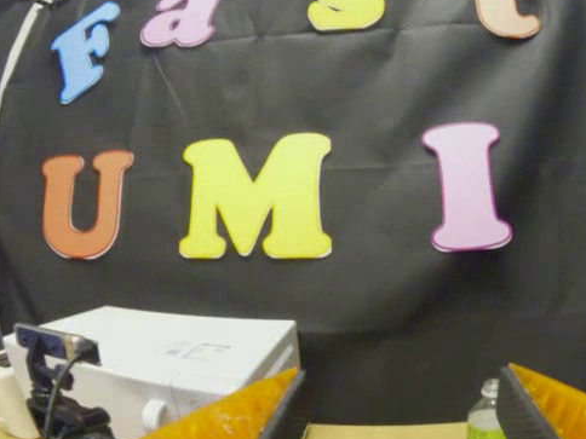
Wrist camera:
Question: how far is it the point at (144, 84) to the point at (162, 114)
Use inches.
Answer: The estimated distance from the point at (162, 114) to the point at (144, 84) is 4.7 inches.

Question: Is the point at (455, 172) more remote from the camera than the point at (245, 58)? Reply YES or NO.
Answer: NO

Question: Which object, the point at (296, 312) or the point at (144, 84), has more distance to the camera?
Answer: When the point at (296, 312) and the point at (144, 84) are compared by camera distance, the farther is the point at (144, 84).

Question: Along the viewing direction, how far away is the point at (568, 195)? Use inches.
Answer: The estimated depth of the point at (568, 195) from the camera is 24.6 inches.

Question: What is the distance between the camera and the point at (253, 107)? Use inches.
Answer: From the look of it, the point at (253, 107) is 32.4 inches from the camera.

